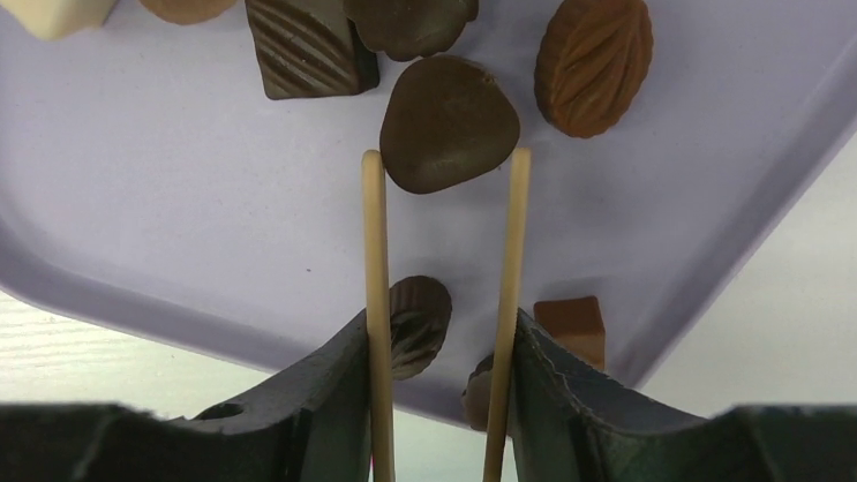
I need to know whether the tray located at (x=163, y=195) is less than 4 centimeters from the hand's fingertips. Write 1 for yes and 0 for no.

0

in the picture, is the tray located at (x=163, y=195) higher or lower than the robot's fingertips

higher

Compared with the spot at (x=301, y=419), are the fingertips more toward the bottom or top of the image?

top

